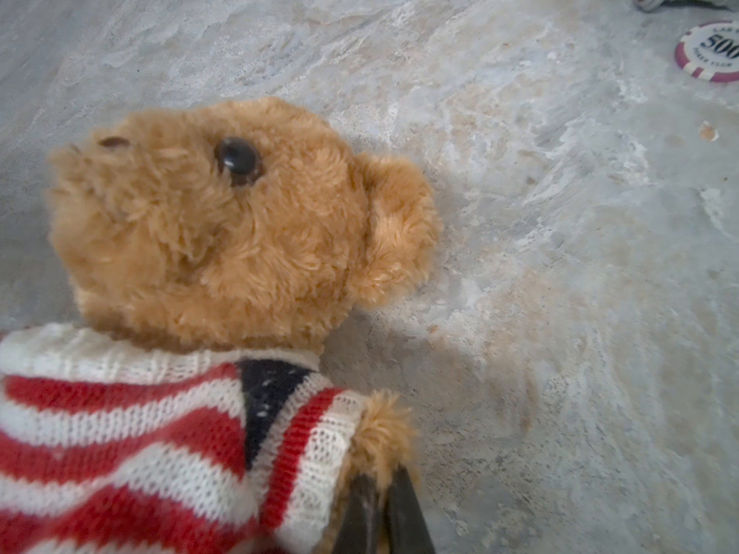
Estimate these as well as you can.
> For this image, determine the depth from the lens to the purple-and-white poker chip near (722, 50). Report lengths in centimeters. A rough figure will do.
about 17 cm
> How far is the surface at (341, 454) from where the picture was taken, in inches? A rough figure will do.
about 3 in
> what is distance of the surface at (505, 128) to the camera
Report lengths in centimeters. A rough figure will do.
about 19 cm
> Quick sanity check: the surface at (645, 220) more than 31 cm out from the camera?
no
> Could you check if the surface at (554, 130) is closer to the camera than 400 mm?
yes
